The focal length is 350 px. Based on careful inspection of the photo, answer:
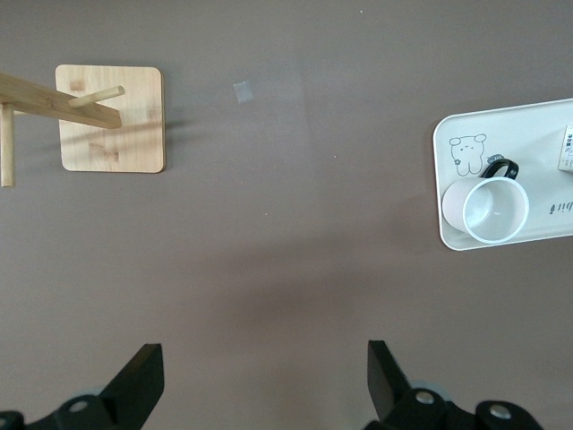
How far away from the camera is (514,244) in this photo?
0.579 meters

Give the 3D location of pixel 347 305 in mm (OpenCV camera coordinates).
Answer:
(99, 148, 590)

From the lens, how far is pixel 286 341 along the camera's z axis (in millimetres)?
599

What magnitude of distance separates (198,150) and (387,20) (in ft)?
1.159

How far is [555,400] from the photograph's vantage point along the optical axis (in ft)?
2.036

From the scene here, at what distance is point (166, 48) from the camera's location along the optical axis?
0.527 metres

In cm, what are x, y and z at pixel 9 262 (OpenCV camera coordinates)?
(-46.8, 7.3, 57.5)

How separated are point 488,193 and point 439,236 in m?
0.106

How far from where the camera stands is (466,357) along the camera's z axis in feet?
1.990

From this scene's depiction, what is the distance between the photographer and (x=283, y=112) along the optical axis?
0.543 meters

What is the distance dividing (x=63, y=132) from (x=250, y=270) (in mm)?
365

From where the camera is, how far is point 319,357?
603mm

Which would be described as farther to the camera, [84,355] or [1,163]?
[84,355]

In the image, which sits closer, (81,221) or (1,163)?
(1,163)

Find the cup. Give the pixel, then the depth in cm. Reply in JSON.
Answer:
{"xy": [488, 208], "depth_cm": 57.0}

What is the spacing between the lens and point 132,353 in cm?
60.0

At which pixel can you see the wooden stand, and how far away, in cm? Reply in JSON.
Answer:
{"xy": [111, 133], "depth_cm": 53.5}

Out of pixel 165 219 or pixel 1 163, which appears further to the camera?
pixel 165 219

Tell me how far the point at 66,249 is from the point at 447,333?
66.2 cm

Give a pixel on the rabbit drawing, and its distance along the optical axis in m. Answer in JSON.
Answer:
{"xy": [466, 151], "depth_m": 0.554}
